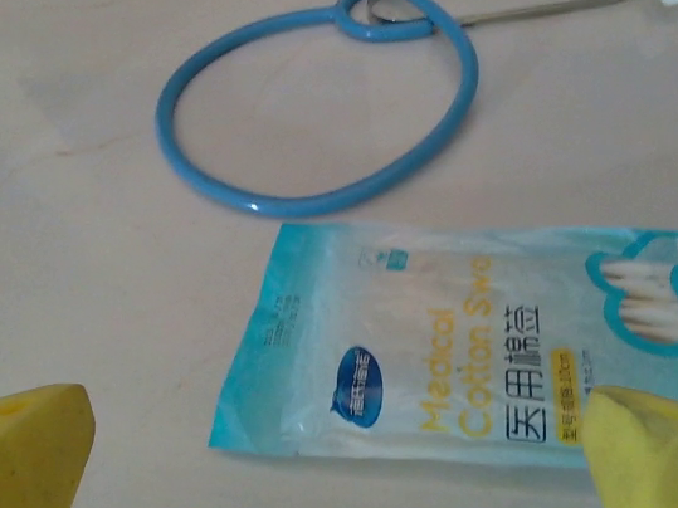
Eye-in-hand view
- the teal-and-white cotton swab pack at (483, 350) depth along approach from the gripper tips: 4.7 cm
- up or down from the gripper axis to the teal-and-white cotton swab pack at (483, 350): down
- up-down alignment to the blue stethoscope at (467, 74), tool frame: 3.5 cm up
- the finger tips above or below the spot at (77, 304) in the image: below
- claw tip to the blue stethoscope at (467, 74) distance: 19.1 cm
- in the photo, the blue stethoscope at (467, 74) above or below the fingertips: above
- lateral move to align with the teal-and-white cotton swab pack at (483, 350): 4.4 cm to the right
